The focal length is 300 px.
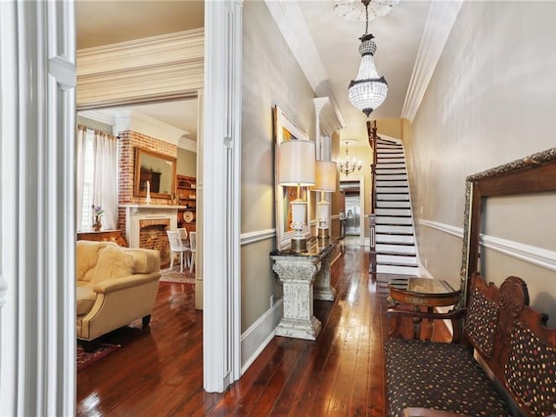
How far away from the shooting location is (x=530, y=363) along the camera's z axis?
3.36 feet

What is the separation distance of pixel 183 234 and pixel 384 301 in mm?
4960

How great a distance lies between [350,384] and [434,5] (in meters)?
3.54

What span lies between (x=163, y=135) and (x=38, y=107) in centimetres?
678

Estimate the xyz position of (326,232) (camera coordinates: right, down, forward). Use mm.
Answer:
(715, 351, 4344)

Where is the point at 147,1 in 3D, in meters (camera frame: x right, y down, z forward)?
(-1.30, -2.07, 3.05)

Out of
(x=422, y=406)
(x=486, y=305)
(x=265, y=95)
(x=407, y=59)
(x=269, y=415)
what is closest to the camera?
(x=422, y=406)

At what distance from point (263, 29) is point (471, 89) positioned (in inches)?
73.3

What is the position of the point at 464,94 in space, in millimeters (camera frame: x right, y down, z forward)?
(1574, -961, 2452)

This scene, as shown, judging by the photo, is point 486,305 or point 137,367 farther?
point 137,367

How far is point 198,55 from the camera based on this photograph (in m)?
3.77

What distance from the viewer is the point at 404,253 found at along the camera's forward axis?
5.75 metres

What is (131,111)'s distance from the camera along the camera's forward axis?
6147 mm

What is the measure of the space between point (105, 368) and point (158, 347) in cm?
45

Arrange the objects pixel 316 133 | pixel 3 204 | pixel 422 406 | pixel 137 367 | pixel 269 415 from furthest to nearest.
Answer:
1. pixel 316 133
2. pixel 137 367
3. pixel 269 415
4. pixel 422 406
5. pixel 3 204

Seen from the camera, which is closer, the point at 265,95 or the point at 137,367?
the point at 137,367

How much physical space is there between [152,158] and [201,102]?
338 cm

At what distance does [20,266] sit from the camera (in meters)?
0.82

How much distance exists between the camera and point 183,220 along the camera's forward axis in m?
8.37

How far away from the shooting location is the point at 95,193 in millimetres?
5898

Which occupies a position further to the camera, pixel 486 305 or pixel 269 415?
pixel 269 415

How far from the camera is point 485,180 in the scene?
1810mm

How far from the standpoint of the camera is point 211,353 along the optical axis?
203 centimetres
